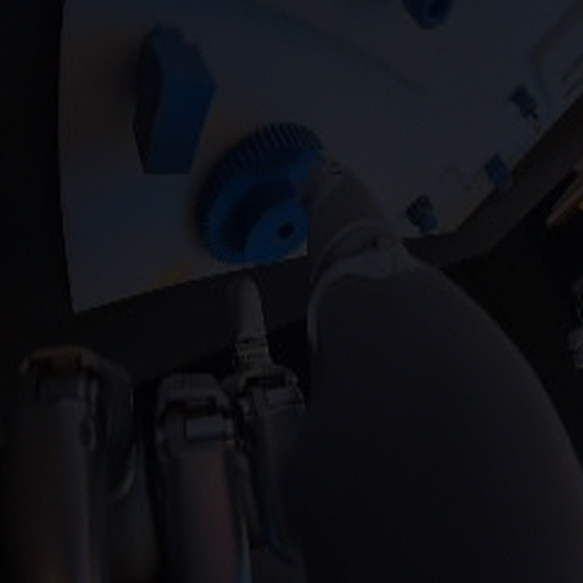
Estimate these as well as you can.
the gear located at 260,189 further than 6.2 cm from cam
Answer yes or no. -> yes
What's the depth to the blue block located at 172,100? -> around 6.5 cm
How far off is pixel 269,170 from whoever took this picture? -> around 12.1 cm
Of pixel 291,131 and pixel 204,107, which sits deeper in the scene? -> pixel 291,131
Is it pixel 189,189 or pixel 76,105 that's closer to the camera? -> pixel 76,105
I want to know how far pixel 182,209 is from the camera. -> around 12.7 cm
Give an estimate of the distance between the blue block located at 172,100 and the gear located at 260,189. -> around 6.1 cm
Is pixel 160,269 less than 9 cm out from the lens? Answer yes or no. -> no
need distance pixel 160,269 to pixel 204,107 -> around 9.2 cm
